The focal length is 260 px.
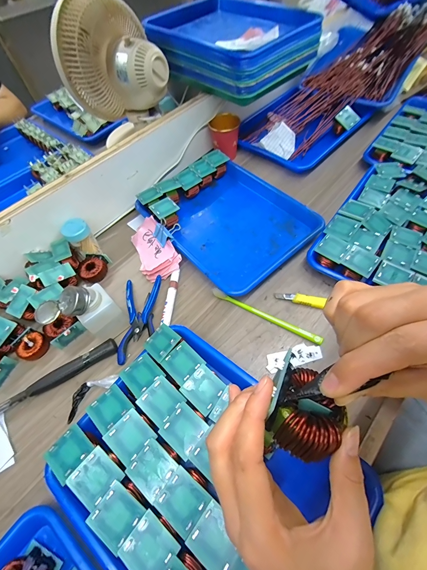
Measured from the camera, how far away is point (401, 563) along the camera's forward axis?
0.198 meters

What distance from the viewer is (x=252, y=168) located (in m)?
0.673

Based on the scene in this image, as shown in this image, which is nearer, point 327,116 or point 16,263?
point 16,263

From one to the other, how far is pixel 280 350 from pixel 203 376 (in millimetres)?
134

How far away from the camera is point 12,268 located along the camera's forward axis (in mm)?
462

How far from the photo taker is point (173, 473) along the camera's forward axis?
0.961ft

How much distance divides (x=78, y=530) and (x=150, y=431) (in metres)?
0.121

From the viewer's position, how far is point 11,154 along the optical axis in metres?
0.775

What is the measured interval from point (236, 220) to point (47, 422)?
1.577 ft

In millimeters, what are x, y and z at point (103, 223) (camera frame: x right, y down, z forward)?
(-239, -133, 569)

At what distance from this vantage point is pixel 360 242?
0.439 m

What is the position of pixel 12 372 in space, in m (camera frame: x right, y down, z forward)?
(-0.321, 0.139, 0.419)

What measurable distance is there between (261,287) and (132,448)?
11.95 inches

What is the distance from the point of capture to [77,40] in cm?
48.6

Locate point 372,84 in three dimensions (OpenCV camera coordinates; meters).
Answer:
(0.447, -0.562, 0.736)

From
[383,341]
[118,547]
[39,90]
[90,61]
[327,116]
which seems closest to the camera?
[383,341]

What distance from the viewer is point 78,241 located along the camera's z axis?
0.486m

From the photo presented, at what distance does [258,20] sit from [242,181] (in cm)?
42.3

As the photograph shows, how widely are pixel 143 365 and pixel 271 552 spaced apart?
0.271m

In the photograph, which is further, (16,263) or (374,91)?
(374,91)

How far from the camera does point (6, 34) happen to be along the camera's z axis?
1.402m

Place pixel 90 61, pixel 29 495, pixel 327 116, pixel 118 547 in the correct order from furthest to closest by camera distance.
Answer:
pixel 327 116, pixel 90 61, pixel 29 495, pixel 118 547

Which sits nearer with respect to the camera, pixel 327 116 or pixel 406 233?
pixel 406 233
